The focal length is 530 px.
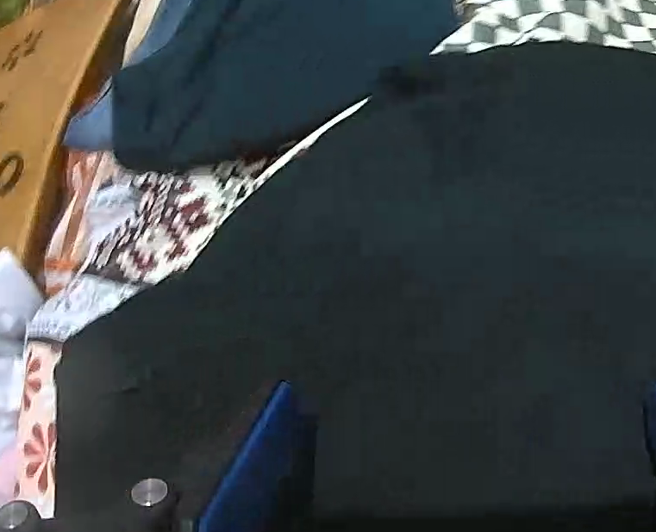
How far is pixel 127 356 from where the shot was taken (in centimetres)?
24.2

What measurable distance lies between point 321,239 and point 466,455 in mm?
97

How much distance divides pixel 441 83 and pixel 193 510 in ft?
0.612

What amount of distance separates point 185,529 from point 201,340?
140 mm

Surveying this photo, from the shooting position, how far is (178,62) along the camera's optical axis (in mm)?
353

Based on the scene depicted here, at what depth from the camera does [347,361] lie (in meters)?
0.160

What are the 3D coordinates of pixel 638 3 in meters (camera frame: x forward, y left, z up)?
(0.246, -0.175, 0.159)

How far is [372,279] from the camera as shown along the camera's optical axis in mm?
174

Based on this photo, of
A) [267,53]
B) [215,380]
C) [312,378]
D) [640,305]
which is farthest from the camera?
[267,53]

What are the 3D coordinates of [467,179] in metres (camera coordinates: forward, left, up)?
(0.179, -0.048, 0.030)

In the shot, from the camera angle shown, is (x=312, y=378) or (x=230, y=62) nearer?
(x=312, y=378)

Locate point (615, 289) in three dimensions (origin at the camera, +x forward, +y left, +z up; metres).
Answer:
(0.135, -0.081, -0.007)

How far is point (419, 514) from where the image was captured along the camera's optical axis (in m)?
0.122

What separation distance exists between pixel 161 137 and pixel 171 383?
187 millimetres

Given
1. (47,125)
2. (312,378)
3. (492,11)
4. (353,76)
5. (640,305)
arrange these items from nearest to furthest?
(640,305) → (312,378) → (492,11) → (353,76) → (47,125)

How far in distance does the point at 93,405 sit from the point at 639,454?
0.236m

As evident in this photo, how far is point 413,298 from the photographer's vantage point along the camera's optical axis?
0.162 meters

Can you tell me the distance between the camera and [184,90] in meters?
0.347

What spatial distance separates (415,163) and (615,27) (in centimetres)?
15.9

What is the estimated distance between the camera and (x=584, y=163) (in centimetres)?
16.4

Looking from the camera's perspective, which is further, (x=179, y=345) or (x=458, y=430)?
(x=179, y=345)

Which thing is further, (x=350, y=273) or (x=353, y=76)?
(x=353, y=76)

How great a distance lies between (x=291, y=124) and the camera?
319 mm
